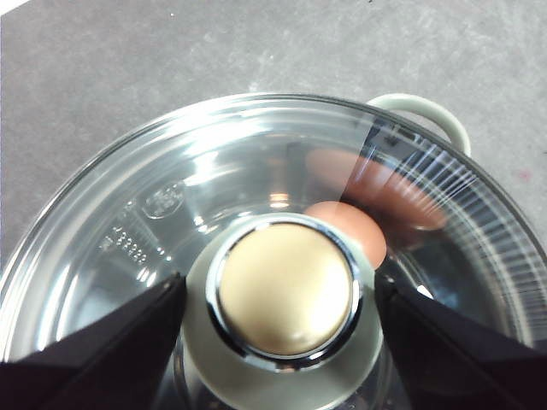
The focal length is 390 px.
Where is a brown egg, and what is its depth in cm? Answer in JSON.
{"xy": [344, 217], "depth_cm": 23.9}
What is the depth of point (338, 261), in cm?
10.4
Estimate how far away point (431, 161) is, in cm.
20.5
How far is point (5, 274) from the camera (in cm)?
16.8
